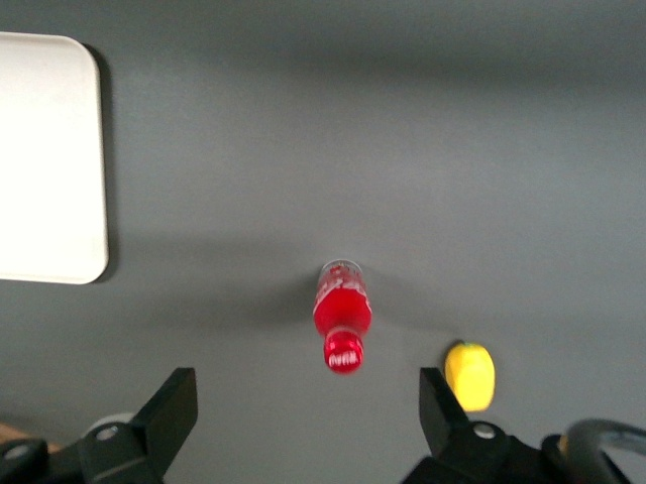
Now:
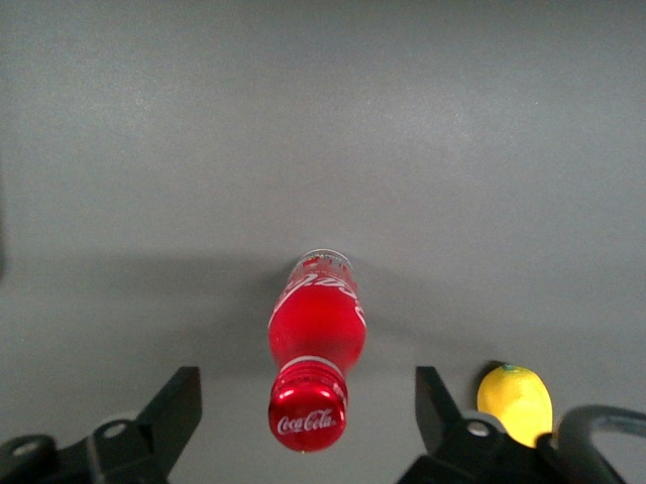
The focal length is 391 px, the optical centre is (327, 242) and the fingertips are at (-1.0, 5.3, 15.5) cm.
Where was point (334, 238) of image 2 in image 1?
[350, 251]
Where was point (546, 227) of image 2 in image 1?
[497, 247]
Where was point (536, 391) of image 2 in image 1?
[484, 360]
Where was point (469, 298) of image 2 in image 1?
[442, 295]
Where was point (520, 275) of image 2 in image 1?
[477, 280]
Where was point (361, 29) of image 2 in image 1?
[369, 103]
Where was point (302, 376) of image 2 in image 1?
[340, 337]
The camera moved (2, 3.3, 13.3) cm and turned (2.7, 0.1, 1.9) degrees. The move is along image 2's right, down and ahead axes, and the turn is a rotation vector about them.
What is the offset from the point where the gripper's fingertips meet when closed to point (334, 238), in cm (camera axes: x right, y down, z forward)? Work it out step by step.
In image 1: (350, 251)
Lens distortion: small
With the camera's turn undone = (350, 251) rotated by (-2.7, -0.1, -1.9) degrees = (350, 269)
Disparity in y = 269 − 238 = 31 px
Pixels from centre = 269 − 242 = 27 px
Depth = (focal length × move down − pixels from centre × move ahead) / disparity = (391 × 3.3 − 27 × 13.3) / 31 = (1290.3 − 359.1) / 31 = 931.2 / 31 = 30.0 cm
Right of the camera = (x − centre x) × depth / focal length = (334 − 327) × 30.0 / 391 = 0.5 cm
Down from the camera = (y − centre y) × depth / focal length = (238 − 242) × 30.0 / 391 = -0.3 cm
From the fingertips = (right, down, depth) − fingertips = (0.5, -0.3, 30.0) − (-1.0, 5.3, 15.5) = (1.5, -5.6, 14.5) cm
Would the fingertips close on that exact spot? no
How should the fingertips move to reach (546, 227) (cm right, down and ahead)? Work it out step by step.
In image 1: (497, 247)
Lens distortion: small
With the camera's turn undone = (497, 247) rotated by (-2.7, -0.1, -1.9) degrees = (497, 260)
Disparity in x = 497 − 546 = -49 px
Pixels from centre = 497 − 327 = 170 px
Depth = (focal length × move right − pixels from centre × move ahead) / disparity = (391 × 2 − 170 × 13.3) / (-49) = (782 − 2261) / (-49) = -1479 / (-49) = 30.2 cm
Right of the camera ≈ 17.1 cm
Down from the camera ≈ -1.2 cm
From the fingertips = (right, down, depth) − fingertips = (17.1, -1.2, 30.2) − (-1.0, 5.3, 15.5) = (18.1, -6.5, 14.7) cm
Would the fingertips close on that exact spot? no
